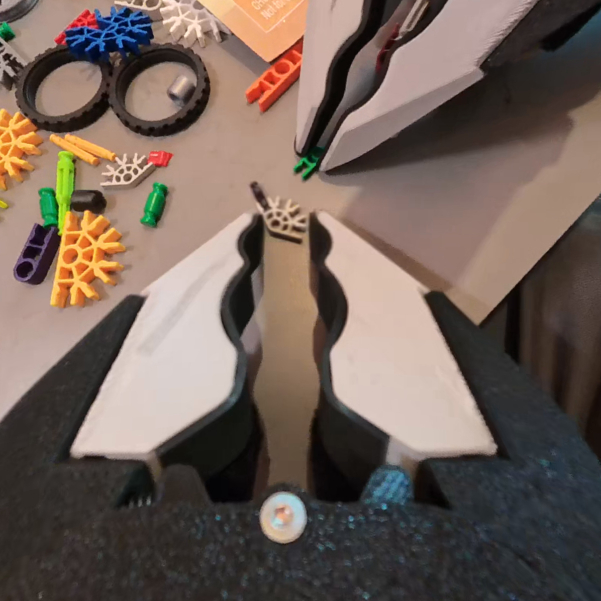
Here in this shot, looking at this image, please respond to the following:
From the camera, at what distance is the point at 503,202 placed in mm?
150

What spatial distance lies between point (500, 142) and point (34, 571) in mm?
178

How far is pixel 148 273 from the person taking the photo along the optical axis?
154 mm

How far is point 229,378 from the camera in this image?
0.076 metres

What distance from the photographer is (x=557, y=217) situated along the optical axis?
0.147m

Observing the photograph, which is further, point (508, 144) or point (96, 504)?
point (508, 144)

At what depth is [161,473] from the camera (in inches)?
2.52

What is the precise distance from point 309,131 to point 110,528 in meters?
0.131

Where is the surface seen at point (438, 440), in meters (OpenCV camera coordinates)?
(0.022, 0.022, 0.068)

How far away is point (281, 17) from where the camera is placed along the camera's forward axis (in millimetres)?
161

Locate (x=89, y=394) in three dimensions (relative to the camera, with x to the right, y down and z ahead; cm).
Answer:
(-3.7, 1.6, 7.3)

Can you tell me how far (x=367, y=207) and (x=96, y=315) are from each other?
4.36 inches

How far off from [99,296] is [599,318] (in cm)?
25.9

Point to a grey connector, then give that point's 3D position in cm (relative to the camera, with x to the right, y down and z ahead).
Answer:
[283,219], at (-0.7, -3.2, 15.4)

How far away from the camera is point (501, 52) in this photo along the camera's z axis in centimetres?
10.4

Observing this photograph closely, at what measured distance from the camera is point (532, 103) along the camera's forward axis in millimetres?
157

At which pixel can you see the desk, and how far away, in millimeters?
(410, 194), 153 millimeters
